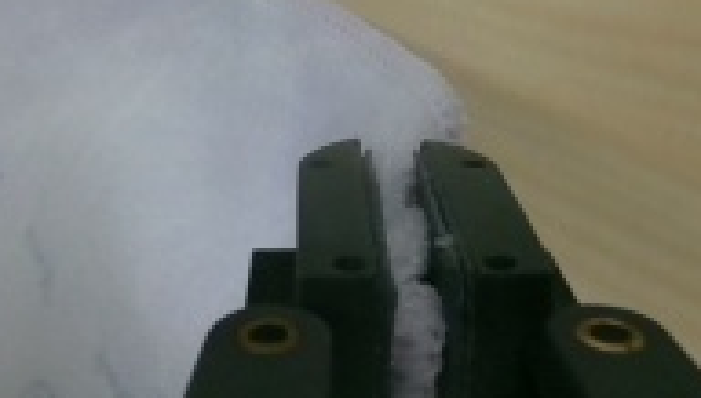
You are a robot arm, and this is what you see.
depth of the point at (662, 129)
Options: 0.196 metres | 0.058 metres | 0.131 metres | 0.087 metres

0.196 metres

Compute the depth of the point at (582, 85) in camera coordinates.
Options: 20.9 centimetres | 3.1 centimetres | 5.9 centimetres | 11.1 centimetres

20.9 centimetres

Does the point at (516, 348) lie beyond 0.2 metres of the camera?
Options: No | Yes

No

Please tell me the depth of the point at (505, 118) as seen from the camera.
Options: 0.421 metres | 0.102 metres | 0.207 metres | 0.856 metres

0.207 metres

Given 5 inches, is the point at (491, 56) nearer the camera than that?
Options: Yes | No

No

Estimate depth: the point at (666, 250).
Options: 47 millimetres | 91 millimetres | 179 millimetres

179 millimetres

